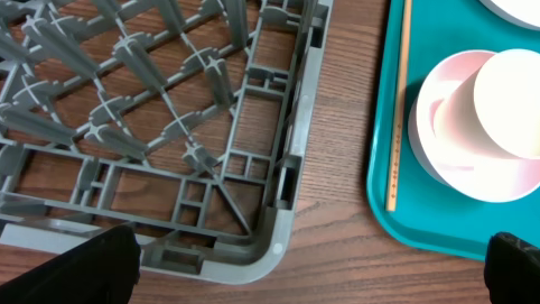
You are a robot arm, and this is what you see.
> Which direction, right or left, would the white cup travel in this view if relocated farther from the gripper on the same side?
right
> If the photo were rotated a quarter turn clockwise, would the white cup end up nearer the top or bottom?
bottom
